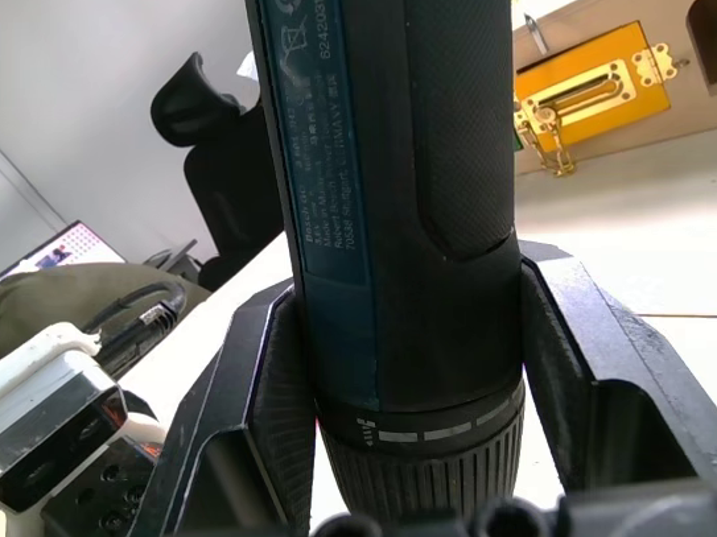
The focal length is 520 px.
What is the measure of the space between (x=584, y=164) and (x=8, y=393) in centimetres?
40.7

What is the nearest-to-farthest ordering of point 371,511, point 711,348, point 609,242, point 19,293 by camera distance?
1. point 371,511
2. point 711,348
3. point 609,242
4. point 19,293

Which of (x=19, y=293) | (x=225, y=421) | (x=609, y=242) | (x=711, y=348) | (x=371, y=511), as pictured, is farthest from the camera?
(x=19, y=293)

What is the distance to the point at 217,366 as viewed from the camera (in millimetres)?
71

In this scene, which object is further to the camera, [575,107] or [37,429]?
[575,107]

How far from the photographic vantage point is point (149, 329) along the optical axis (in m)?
0.19

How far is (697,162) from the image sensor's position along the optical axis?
0.34m

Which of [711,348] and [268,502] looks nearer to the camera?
[268,502]

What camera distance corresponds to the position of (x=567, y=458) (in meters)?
0.07

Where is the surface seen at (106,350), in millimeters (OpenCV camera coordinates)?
(-84, 27, 175)

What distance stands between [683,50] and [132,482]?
399mm

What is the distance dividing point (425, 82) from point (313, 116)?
0.58 inches

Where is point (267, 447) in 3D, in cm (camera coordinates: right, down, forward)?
(-1.1, 2.2, 6.5)

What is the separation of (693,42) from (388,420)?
37.2cm

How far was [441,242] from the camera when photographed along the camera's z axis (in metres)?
0.07

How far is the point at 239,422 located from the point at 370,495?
3.9cm

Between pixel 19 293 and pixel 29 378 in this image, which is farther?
pixel 19 293

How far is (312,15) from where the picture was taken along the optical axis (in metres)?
0.06

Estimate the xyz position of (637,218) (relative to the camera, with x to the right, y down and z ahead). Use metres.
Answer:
(0.179, -0.032, 0.326)

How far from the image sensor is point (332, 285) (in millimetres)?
74

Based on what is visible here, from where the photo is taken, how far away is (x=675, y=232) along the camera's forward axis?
29.8 centimetres

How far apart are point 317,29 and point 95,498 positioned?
0.17 meters

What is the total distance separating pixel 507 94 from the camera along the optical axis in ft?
0.23
